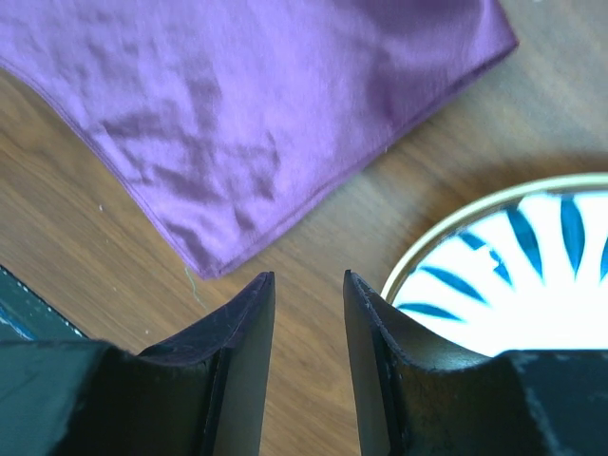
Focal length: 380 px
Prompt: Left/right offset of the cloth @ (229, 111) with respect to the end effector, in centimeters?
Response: 4.9 centimeters to the left

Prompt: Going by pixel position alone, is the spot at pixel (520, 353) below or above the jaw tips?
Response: below

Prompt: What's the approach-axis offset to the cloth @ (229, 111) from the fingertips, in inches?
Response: 4.8 inches

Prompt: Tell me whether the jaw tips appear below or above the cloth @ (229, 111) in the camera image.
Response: below

